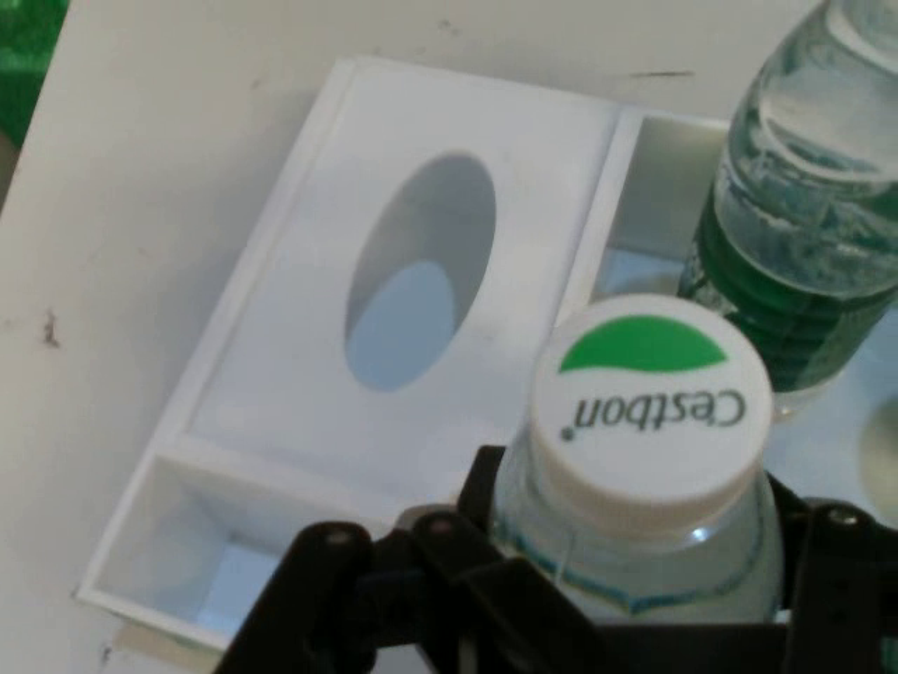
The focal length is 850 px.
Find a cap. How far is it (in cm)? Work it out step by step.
Position in the image: (653, 399)
Edges: (651, 295), (651, 537)
Size in the image = 537 - 295 = 242 px
Real size ≈ 3.7 cm
Distance = focal length * real size / size in the image = 850 * 3.7 / 242 = 13.0 cm
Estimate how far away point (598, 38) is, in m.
0.398
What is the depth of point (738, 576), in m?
0.133
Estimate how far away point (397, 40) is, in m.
0.408
